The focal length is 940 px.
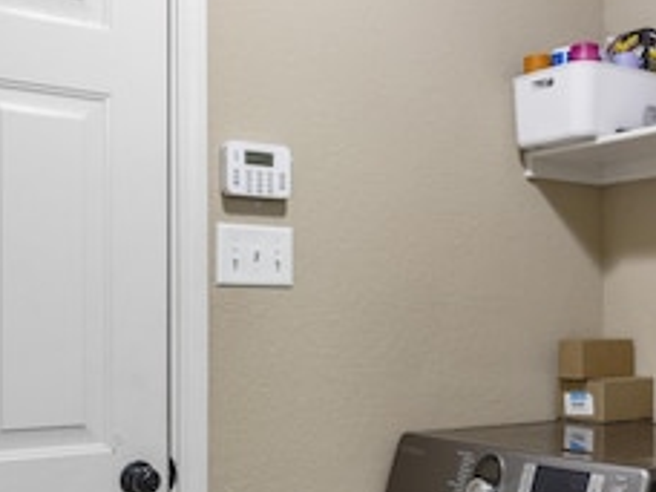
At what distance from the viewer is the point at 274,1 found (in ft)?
6.57

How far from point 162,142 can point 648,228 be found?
1.26 m

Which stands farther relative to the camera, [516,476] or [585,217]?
[585,217]

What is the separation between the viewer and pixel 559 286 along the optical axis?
2.37m

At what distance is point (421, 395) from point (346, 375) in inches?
8.3

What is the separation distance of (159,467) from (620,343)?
1202 millimetres

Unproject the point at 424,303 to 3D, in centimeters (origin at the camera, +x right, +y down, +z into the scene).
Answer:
(22, 14, 214)

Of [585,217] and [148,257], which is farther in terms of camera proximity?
[585,217]

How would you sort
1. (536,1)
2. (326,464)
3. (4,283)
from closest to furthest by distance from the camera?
(4,283), (326,464), (536,1)

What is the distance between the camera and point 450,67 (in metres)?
2.24

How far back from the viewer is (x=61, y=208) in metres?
1.71

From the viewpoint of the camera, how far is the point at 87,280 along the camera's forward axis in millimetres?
1728

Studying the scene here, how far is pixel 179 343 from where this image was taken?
5.91 ft

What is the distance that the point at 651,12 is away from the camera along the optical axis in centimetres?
240

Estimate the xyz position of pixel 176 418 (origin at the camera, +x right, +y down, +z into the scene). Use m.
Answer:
(-0.29, 0.33, 1.79)

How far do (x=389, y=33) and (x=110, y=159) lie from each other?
740 millimetres

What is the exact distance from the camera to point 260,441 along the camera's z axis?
1.89 metres

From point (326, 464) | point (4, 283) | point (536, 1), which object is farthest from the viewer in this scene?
point (536, 1)

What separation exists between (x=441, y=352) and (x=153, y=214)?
75 centimetres

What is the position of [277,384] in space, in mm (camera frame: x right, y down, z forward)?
(-102, 289, 1927)

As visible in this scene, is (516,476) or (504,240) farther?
(504,240)

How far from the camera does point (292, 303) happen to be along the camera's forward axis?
1.96 meters

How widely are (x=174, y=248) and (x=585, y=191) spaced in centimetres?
118
